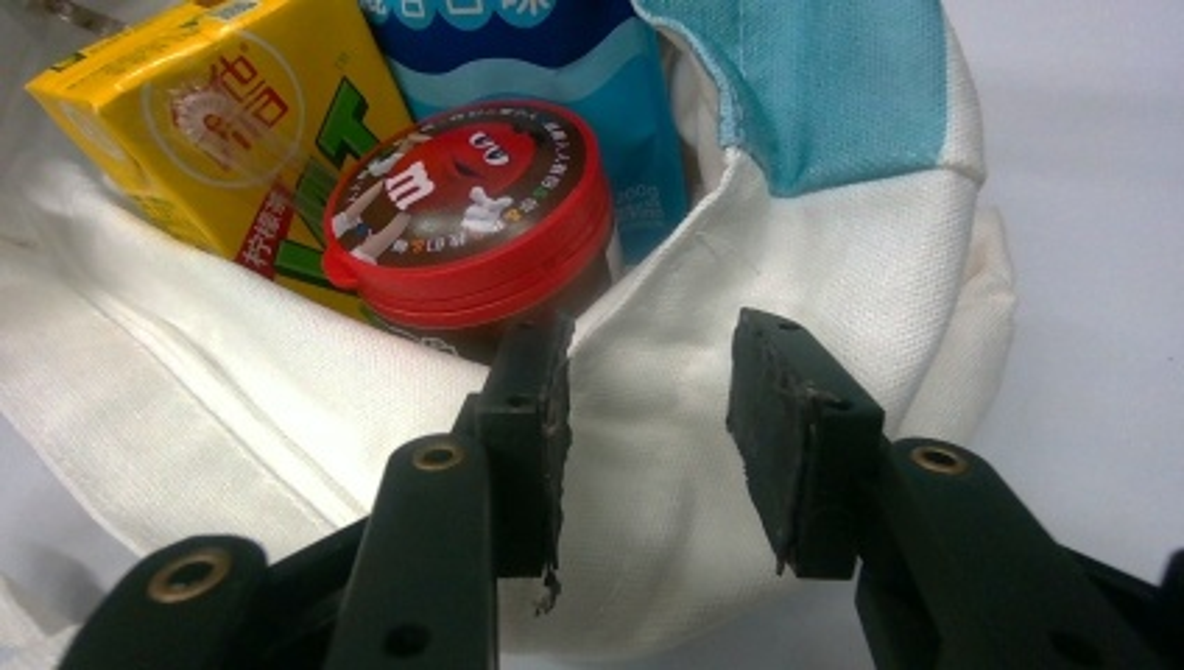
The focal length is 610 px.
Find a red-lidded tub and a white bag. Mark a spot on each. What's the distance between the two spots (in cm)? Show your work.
Red-lidded tub: pixel (470, 235), depth ~ 12.2 cm
White bag: pixel (210, 406), depth ~ 13.8 cm
Difference in the image plane ~ 7.3 cm
Depth difference = 13.8 - 12.2 = 1.6 cm
Distance = sqrt(difference in the image plane**2 + depth difference**2) = sqrt(7.3**2 + 1.6**2) = 7.5 cm
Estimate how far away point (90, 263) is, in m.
0.160
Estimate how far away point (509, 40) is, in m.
0.143
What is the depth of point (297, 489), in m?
0.114
